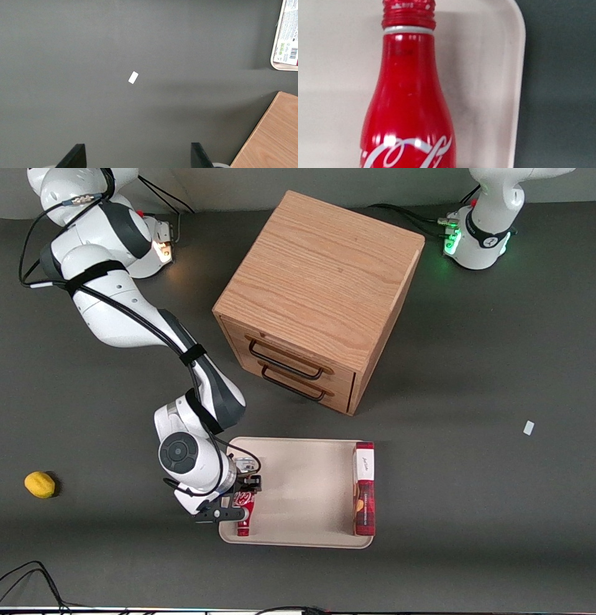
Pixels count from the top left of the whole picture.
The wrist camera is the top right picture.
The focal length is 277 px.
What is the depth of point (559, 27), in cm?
16.8
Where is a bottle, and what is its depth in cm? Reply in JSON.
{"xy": [407, 131], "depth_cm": 13.0}
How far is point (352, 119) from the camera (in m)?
0.19
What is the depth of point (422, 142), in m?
0.13
